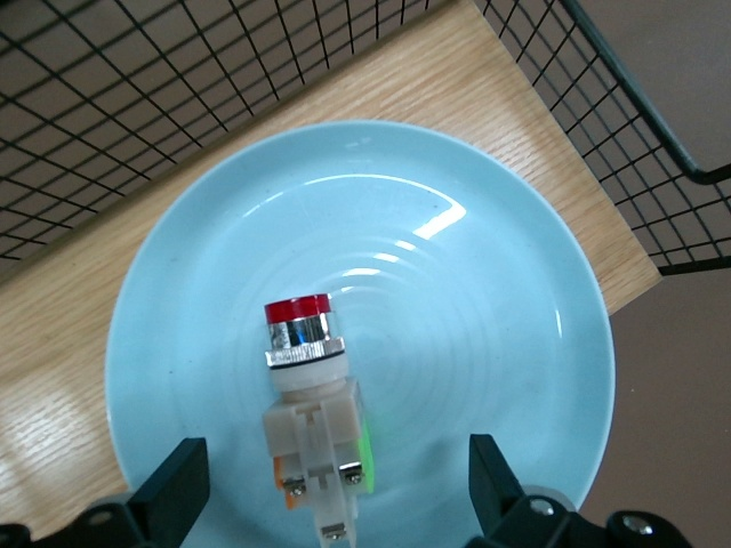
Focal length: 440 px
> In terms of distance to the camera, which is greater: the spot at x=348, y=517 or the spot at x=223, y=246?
spot at x=223, y=246
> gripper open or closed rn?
Open, jaws apart
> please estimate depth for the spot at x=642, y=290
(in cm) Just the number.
18.1
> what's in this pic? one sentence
A red-capped push-button switch with a whitish plastic body sits on a light blue plate on a wooden surface, with black wire mesh behind it and black gripper fingers at the bottom edge.
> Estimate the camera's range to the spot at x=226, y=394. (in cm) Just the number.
17.4
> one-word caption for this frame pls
Pushbutton
